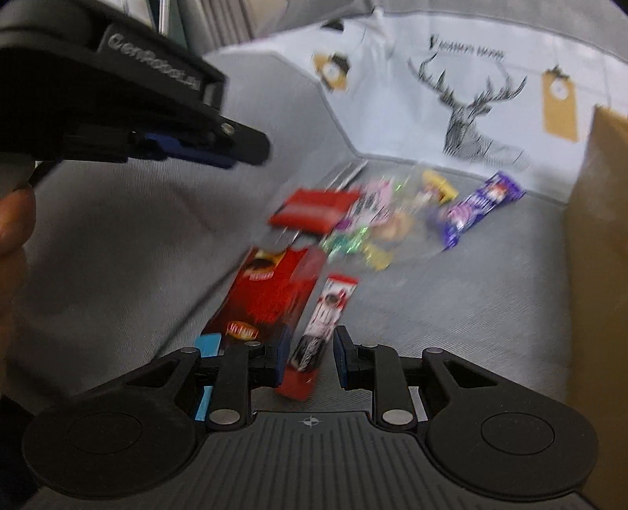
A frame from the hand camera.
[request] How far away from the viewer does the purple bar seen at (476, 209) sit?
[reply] 24 centimetres
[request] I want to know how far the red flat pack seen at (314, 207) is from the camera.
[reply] 27 centimetres
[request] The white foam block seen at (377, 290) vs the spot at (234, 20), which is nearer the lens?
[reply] This photo doesn't show any white foam block.
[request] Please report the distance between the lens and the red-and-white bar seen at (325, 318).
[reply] 21 centimetres
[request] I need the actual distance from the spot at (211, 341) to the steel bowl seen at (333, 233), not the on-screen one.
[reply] I can't tell, because I don't see any steel bowl.
